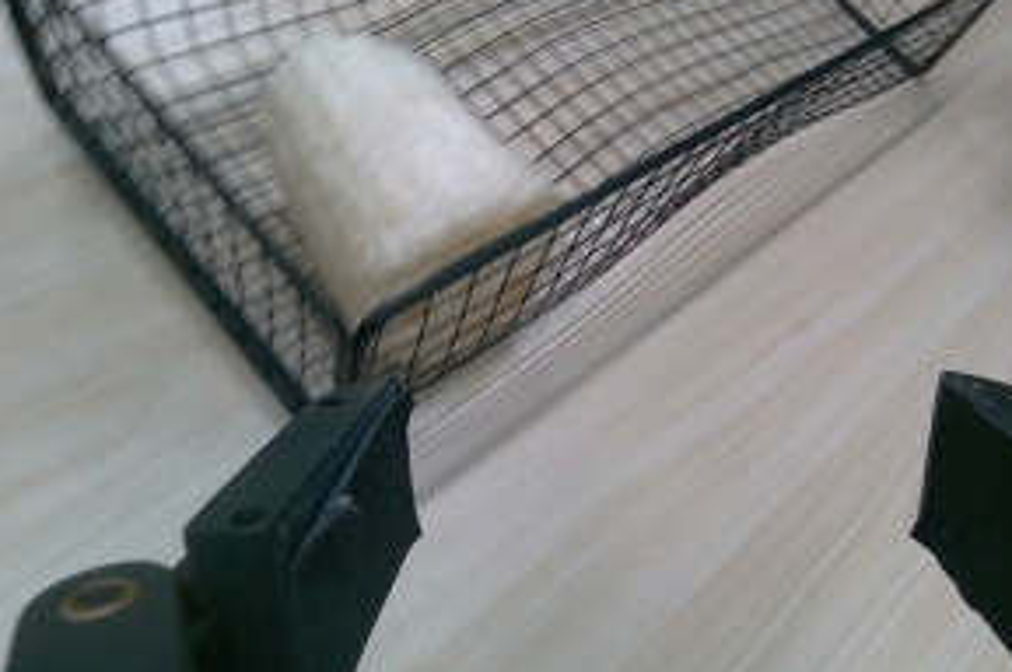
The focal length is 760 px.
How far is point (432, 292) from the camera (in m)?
0.158
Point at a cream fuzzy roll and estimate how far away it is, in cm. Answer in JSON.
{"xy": [407, 187], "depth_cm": 18.7}
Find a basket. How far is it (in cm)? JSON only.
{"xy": [642, 64], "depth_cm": 33.6}
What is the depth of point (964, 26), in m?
0.380
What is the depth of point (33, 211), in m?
0.218
